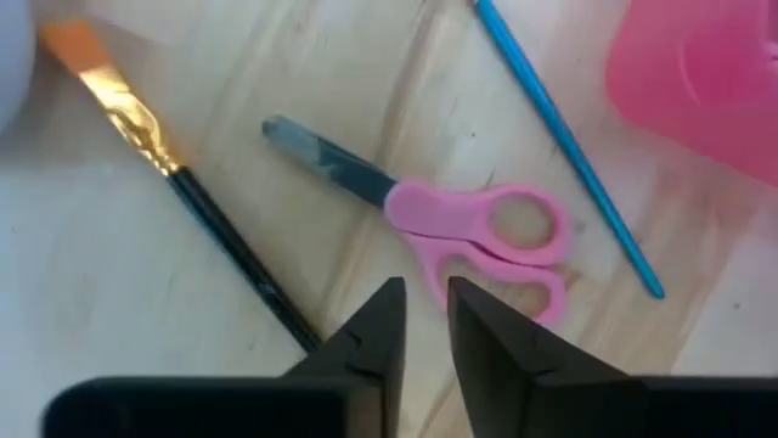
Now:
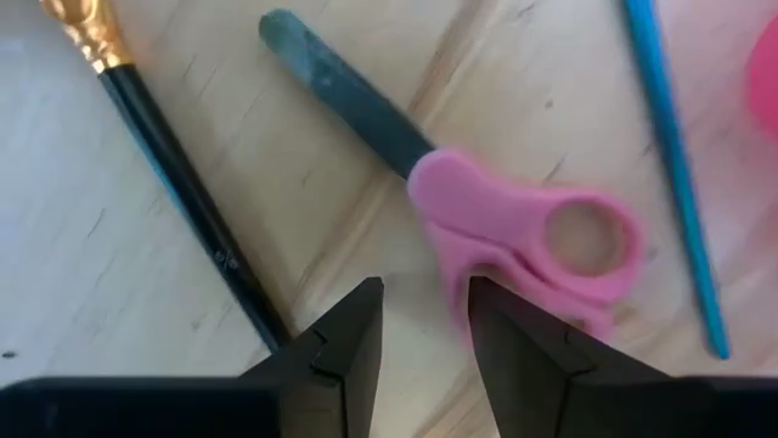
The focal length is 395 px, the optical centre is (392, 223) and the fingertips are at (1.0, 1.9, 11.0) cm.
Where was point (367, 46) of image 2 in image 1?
[338, 126]
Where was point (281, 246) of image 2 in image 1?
[303, 271]
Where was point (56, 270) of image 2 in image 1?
[145, 318]
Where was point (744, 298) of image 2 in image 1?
[663, 248]
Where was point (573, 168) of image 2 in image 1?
[502, 172]
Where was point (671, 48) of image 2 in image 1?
[547, 80]
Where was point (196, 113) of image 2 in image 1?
[230, 190]
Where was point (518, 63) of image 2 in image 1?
[444, 112]
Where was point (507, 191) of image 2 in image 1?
[455, 200]
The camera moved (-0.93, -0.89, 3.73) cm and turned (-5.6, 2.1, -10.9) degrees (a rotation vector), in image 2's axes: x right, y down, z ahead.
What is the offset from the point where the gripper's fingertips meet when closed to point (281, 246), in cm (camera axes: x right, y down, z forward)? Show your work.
Same point in image 1: (303, 271)
Lens distortion: small
With the camera's turn undone = (303, 271) rotated by (5.6, -2.1, 10.9) degrees = (284, 214)
Disparity in y = 214 − 246 = -32 px
Pixels from centre = 214 − 223 = -9 px
Depth = (focal length × move down − pixels from centre × move ahead) / disparity = (395 × (-0.89) − (-9) × 3.73) / (-32) = (-351.55 − (-33.57)) / (-32) = -317.98 / (-32) = 9.9 cm
Right of the camera = (x − centre x) × depth / focal length = (281 − 392) × 9.9 / 395 = -2.8 cm
Down from the camera = (y − centre y) × depth / focal length = (246 − 223) × 9.9 / 395 = 0.6 cm
Offset = (right, down, depth) − fingertips = (-2.8, 0.6, 9.9) − (1.0, 1.9, 11.0) = (-3.8, -1.3, -1.1) cm
Would the fingertips close on that exact spot? maybe
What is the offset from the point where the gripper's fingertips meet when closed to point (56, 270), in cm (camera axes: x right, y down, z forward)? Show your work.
Same point in image 1: (145, 318)
Lens distortion: small
With the camera's turn undone = (145, 318) rotated by (5.6, -2.1, 10.9) degrees = (118, 230)
Disparity in x = 118 − 56 = 62 px
Pixels from centre = 118 − 392 = -274 px
Depth = (focal length × move right − pixels from centre × move ahead) / disparity = (395 × (-0.93) − (-274) × 3.73) / 62 = (-367.35 − (-1022.02)) / 62 = 654.67 / 62 = 10.6 cm
Right of the camera ≈ -9.2 cm
Down from the camera ≈ 1.3 cm
Offset = (right, down, depth) − fingertips = (-9.2, 1.3, 10.6) − (1.0, 1.9, 11.0) = (-10.2, -0.6, -0.4) cm
Would the fingertips close on that exact spot? no
